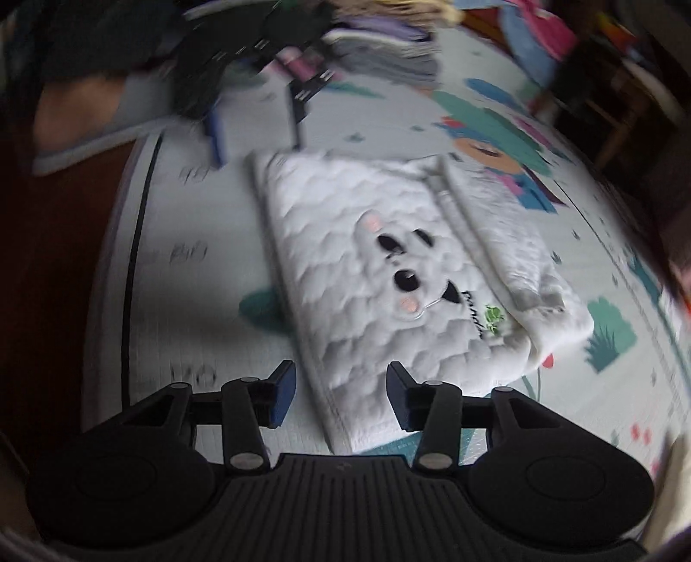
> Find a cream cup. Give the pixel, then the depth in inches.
No cream cup in view, so I can't say.
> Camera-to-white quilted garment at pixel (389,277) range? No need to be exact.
10 in.
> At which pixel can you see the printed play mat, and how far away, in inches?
(194,260), 9 in
